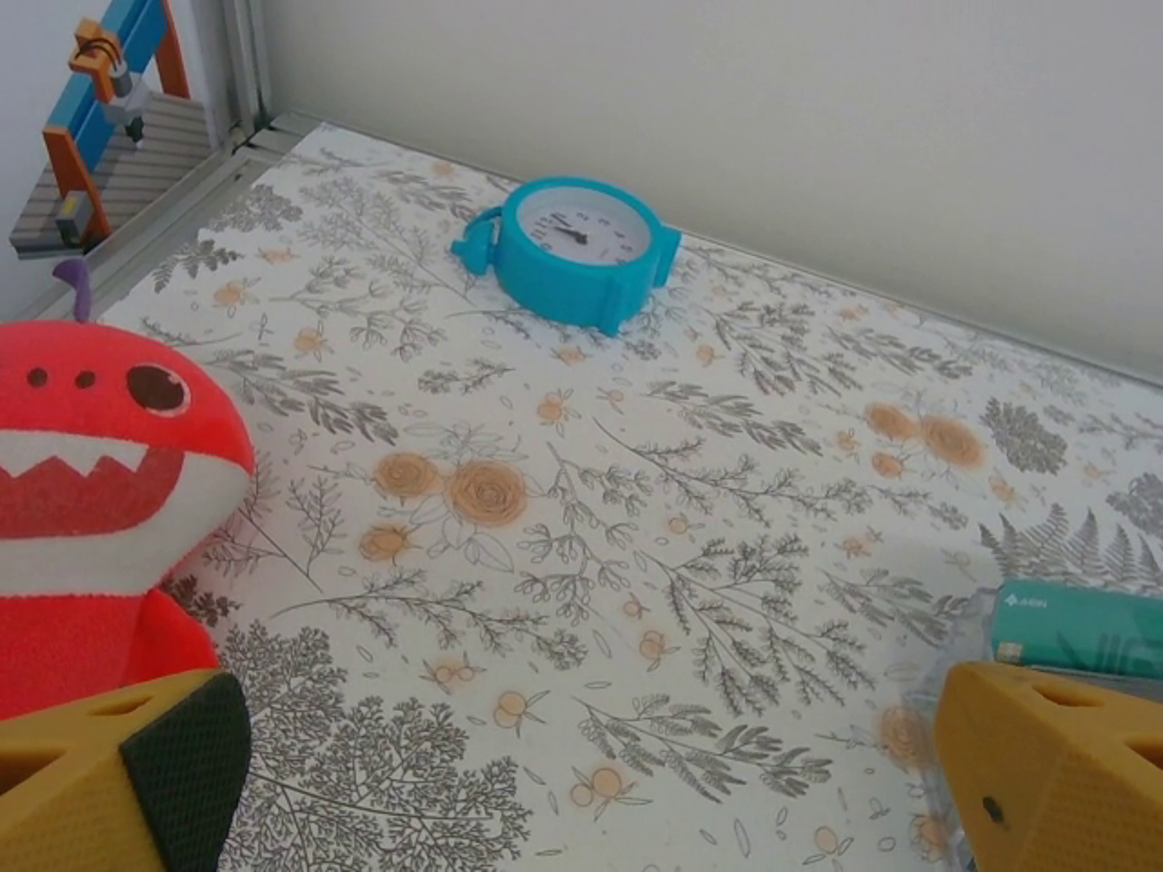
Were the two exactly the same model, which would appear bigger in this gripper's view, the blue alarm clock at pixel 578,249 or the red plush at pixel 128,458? The red plush
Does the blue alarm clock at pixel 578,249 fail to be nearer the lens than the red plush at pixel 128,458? Yes
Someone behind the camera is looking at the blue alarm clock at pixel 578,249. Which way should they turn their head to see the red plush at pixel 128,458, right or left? Left
